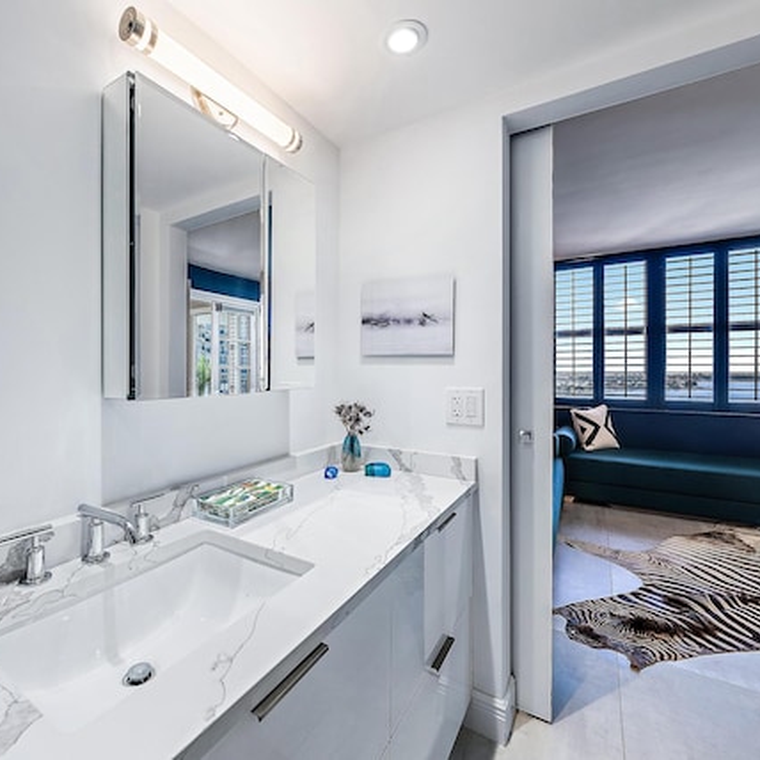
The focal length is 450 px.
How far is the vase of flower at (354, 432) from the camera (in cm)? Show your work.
Edges: (348, 402), (358, 470)
Physical span ≈ 27.1 cm
Apparent span = √((358 − 348)² + (470 − 402)²) = 69 px
Depth = focal length × physical span ÷ apparent span = 450 × 27.1 ÷ 69 = 176.7 cm
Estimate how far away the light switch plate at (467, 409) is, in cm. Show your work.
Edges: (464, 387), (464, 426)
Physical span ≈ 13.6 cm
Apparent span = 426 − 387 = 39 px
Depth = focal length × physical span ÷ apparent span = 450 × 13.6 ÷ 39 = 156.9 cm
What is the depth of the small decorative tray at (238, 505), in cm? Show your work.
Edges: (200, 518), (291, 484)
Physical span ≈ 26.8 cm
Apparent span = √((291 − 200)² + (518 − 484)²) = 97 px
Depth = focal length × physical span ÷ apparent span = 450 × 26.8 ÷ 97 = 124.3 cm
